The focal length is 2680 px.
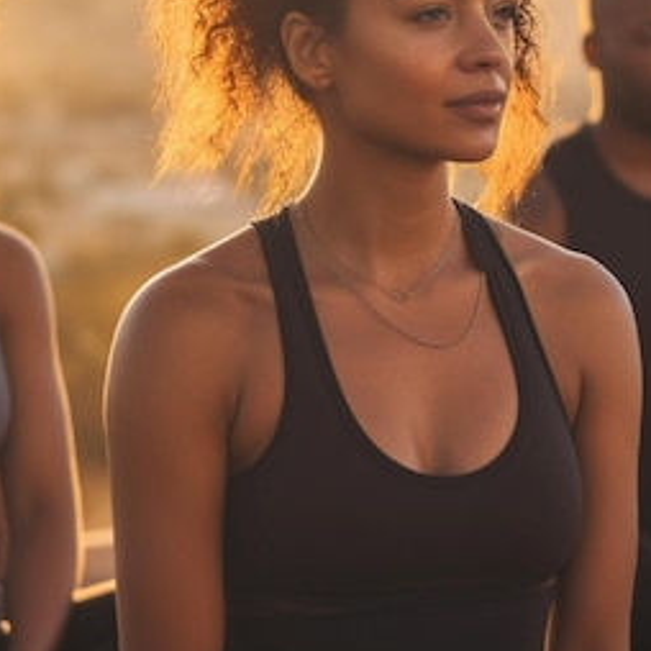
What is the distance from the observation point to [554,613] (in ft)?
8.72

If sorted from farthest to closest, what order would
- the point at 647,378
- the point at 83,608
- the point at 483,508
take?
the point at 647,378, the point at 83,608, the point at 483,508

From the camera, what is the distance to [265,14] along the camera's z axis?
102 inches

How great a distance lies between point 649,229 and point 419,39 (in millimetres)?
2648

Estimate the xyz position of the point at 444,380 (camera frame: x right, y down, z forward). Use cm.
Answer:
(11, 5, 256)

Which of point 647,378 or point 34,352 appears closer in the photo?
point 34,352

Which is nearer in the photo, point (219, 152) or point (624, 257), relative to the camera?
point (219, 152)

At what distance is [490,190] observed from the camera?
2.80m

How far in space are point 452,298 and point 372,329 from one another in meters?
0.10

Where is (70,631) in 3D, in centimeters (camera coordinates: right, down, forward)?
(-37, 45, 394)

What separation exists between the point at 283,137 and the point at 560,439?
0.42 m

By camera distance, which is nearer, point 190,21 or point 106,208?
point 190,21

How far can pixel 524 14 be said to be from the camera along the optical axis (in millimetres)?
2666

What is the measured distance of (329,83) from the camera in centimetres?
255

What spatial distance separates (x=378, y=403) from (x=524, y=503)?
0.17 meters

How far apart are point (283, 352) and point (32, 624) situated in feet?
4.83

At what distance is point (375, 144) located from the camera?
2.55 m

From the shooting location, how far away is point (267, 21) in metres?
2.58

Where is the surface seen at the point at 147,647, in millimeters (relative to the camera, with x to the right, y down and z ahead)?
(-164, 296, 2481)

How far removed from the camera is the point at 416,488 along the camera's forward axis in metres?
2.46

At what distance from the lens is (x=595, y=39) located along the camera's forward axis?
5255mm

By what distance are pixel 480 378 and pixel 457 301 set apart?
0.09 m

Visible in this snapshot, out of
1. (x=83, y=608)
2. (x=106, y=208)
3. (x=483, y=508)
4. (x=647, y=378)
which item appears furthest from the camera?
(x=106, y=208)
